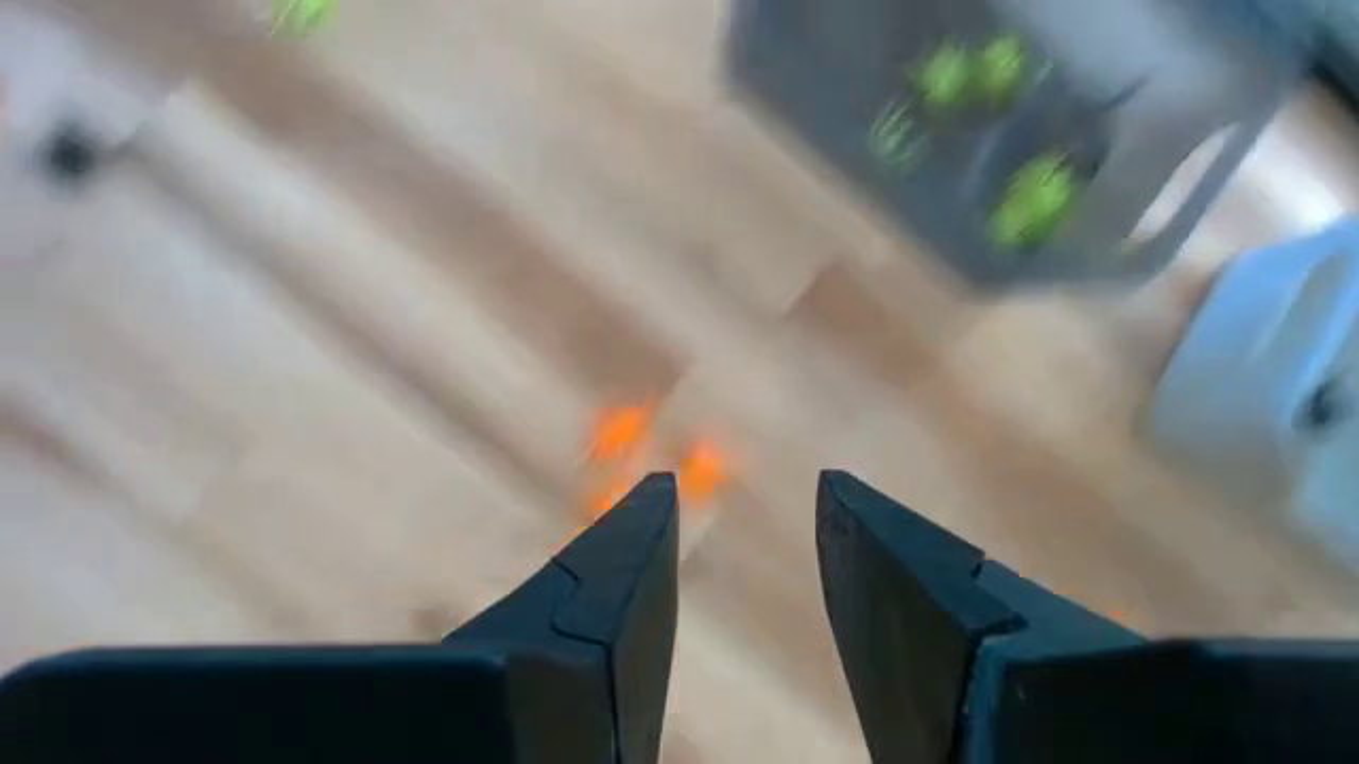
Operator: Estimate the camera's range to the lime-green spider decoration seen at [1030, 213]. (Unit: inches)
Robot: Looks like 12.7 in.
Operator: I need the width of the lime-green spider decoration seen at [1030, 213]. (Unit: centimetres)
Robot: Maybe 3.2 cm.
